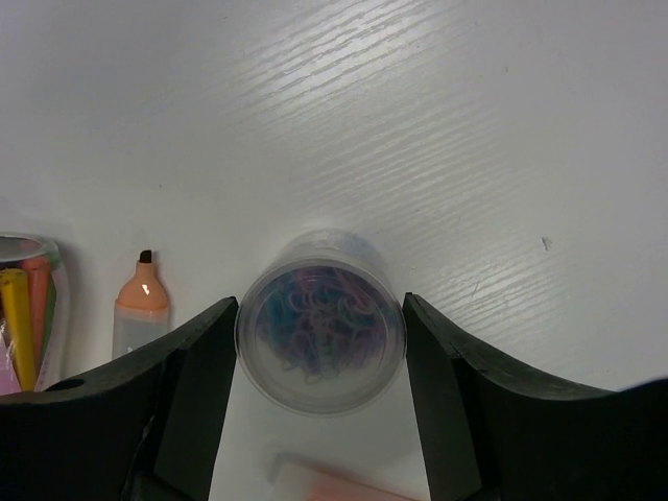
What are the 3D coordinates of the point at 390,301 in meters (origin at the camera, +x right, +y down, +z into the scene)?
(0.018, 0.016, 0.138)

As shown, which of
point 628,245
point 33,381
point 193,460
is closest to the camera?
point 193,460

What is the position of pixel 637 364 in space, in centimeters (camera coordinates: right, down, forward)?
(14.6, 5.4, 19.8)

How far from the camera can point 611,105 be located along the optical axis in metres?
0.174

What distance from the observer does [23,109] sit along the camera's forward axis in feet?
0.582

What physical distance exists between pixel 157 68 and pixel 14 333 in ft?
0.393

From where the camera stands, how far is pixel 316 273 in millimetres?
138

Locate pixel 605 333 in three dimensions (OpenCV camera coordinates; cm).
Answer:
(12.9, 3.8, 19.5)

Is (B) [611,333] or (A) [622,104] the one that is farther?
(B) [611,333]

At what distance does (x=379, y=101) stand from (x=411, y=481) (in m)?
0.188

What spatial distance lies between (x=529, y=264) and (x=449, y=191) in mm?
51

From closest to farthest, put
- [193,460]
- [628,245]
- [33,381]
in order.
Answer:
[193,460]
[33,381]
[628,245]

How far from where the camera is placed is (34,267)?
0.159m

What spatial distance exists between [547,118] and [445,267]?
7.8cm

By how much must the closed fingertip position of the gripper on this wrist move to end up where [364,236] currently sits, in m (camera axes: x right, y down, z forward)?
(0.018, -0.027, 0.037)

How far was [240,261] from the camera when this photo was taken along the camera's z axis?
0.622 feet

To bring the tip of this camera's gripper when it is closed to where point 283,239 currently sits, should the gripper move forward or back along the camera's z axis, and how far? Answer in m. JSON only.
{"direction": "forward", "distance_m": 0.038}

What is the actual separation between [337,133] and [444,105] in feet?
0.153

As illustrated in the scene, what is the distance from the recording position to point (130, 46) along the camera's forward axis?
0.564 feet

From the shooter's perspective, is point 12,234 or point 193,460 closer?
point 193,460

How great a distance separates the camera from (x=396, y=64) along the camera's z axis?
0.565ft

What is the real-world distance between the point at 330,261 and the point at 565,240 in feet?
0.383

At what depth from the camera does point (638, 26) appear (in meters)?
0.168

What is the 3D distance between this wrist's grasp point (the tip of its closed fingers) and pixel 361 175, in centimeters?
6.4

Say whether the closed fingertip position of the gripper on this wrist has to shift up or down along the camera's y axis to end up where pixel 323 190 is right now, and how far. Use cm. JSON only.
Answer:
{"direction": "up", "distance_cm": 4.7}

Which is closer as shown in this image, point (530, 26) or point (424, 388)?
point (424, 388)

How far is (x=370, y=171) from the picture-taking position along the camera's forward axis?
0.181 meters
